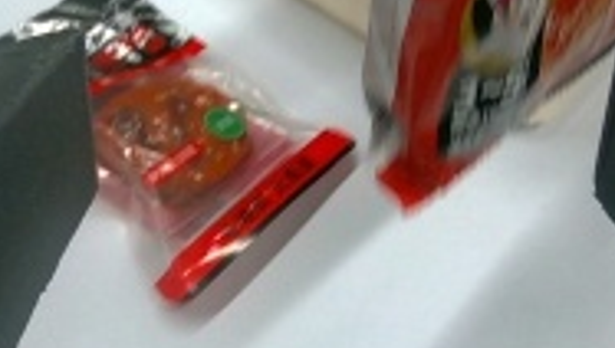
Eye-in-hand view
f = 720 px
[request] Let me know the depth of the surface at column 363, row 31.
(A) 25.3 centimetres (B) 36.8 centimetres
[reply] (B) 36.8 centimetres
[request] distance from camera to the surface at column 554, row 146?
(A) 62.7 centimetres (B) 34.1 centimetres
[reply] (B) 34.1 centimetres
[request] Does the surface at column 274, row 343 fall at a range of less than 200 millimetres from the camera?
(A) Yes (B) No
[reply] (B) No
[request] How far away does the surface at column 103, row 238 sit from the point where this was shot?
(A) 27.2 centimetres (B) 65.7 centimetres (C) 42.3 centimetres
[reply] (A) 27.2 centimetres
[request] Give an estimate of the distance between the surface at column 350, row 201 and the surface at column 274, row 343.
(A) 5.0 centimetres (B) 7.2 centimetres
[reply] (B) 7.2 centimetres
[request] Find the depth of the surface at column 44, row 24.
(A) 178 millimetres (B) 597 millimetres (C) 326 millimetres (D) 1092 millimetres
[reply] (C) 326 millimetres
